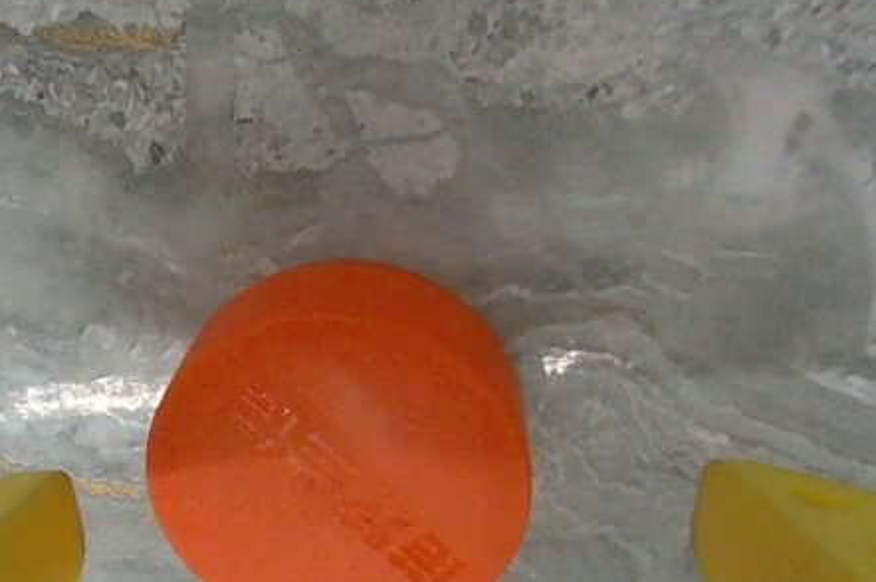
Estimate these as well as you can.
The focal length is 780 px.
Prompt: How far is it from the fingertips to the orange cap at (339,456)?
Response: About 0.8 cm

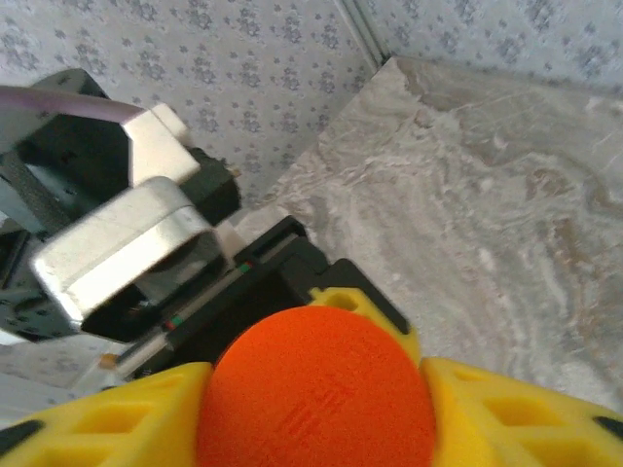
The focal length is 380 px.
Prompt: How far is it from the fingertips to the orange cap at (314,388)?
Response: About 1.5 cm

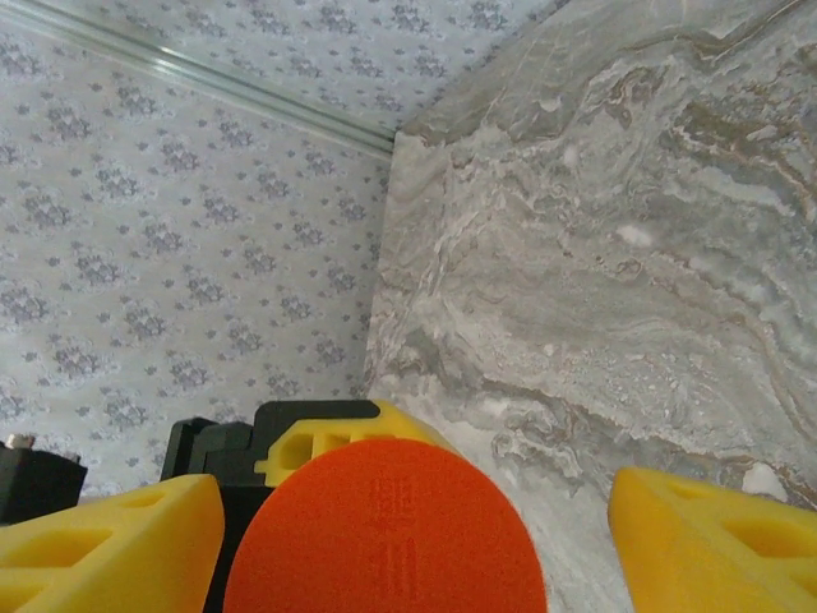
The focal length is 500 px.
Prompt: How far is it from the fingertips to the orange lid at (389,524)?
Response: About 1.4 cm

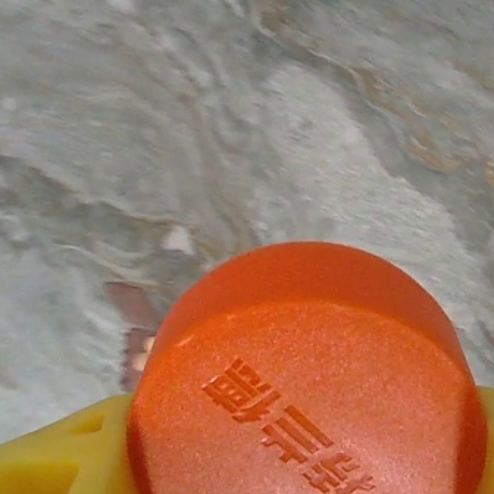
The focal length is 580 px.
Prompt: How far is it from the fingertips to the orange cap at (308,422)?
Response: About 1.5 cm

